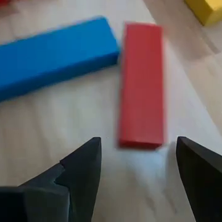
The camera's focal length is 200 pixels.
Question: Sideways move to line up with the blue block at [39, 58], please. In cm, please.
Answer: Left 5.7cm.

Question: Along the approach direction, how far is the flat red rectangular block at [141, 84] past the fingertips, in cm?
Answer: 1.6cm.

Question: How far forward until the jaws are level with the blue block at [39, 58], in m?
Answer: 0.025m.

